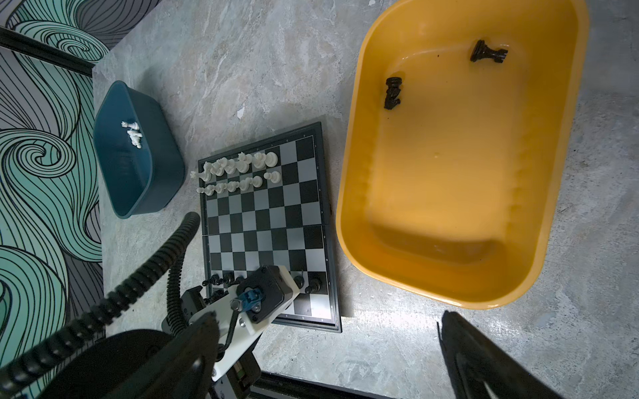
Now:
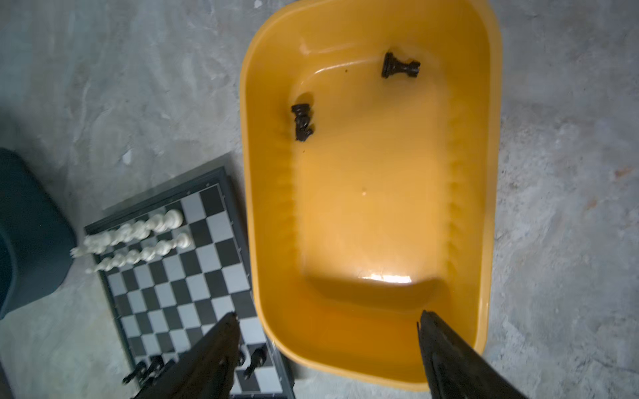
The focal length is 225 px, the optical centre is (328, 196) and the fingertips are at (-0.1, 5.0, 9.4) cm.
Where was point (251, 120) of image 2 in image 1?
[362, 79]
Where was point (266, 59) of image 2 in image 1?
[380, 38]
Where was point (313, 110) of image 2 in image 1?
[403, 85]
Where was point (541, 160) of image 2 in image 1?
[617, 143]
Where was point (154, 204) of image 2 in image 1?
[257, 147]
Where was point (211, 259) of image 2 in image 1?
[294, 195]
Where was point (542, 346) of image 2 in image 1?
[597, 322]
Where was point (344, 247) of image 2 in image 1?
[409, 202]
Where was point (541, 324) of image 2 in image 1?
[598, 299]
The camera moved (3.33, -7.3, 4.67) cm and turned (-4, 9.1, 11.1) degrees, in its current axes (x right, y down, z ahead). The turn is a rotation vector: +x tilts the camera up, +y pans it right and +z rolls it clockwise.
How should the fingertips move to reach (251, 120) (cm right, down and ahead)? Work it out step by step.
Same point in image 1: (362, 79)
Lens distortion: small, but non-square pixels can throw off triangulation
Depth by eye: about 17.1 cm
Right of the camera: about -5.9 cm
Down from the camera: about -5.4 cm
From the fingertips = (right, down, depth) - fingertips = (-5.9, -5.4, 17.1) - (-0.1, 5.0, 9.4) = (-5.8, -10.4, 7.7) cm
Between the fingers? no
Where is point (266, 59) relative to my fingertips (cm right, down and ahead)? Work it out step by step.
Same point in image 1: (380, 38)
Lens distortion: small, but non-square pixels can throw off triangulation
Depth by eye: about 17.0 cm
Right of the camera: about -4.7 cm
Down from the camera: about -9.7 cm
From the fingertips = (right, down, depth) - fingertips = (-4.7, -9.7, 17.0) - (-0.1, 5.0, 9.4) = (-4.6, -14.7, 7.6) cm
Between the fingers? no
